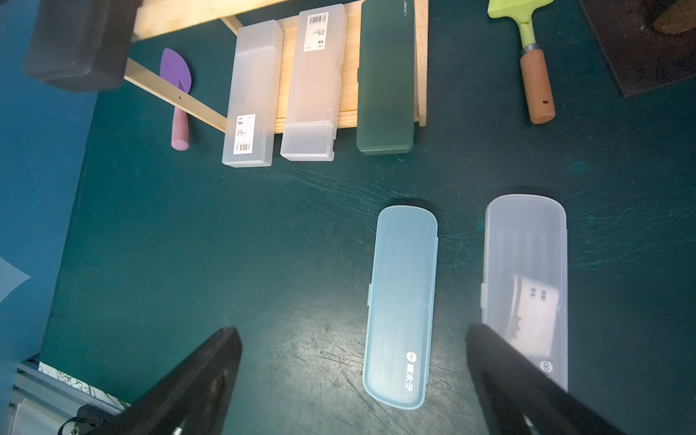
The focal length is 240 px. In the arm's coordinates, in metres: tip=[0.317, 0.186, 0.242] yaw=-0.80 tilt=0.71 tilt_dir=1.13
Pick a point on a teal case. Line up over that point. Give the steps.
Teal case: at (401, 305)
Going straight down, the gripper lands at: (399, 286)
Error right in the image ≈ 0.002 m
Error up in the image ≈ -0.020 m
Image right, in the arm's axes = (cos(yaw), sin(yaw)) = (cos(-0.80), sin(-0.80)) = (0.697, -0.717)
Image up, in the arm's axes = (-sin(yaw), cos(yaw)) = (0.717, 0.697)
Move = error right · image right + error up · image up = 0.002 · (0.697, -0.717) + (-0.020) · (0.717, 0.697) = (-0.013, -0.015) m
Target = tip + move = (0.317, 0.186) + (-0.013, -0.015) = (0.304, 0.171) m
Length of the move = √((-0.013)² + (-0.015)²) = 0.01985 m
Lined up before the move (within 0.02 m)? 0.01985 < 0.02, so yes
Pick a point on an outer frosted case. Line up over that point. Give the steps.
Outer frosted case: at (250, 101)
Going straight down, the gripper lands at: (399, 286)
Error right in the image ≈ -0.207 m
Error up in the image ≈ 0.242 m
Image right, in the arm's axes = (cos(yaw), sin(yaw)) = (cos(-0.80), sin(-0.80)) = (0.697, -0.717)
Image up, in the arm's axes = (-sin(yaw), cos(yaw)) = (0.717, 0.697)
Move = error right · image right + error up · image up = -0.207 · (0.697, -0.717) + 0.242 · (0.717, 0.697) = (0.029, 0.317) m
Target = tip + move = (0.317, 0.186) + (0.029, 0.317) = (0.346, 0.503) m
Length of the move = √(0.029² + 0.317²) = 0.318 m
Lined up before the move (within 0.02 m)? 0.318 ≥ 0.02, so no
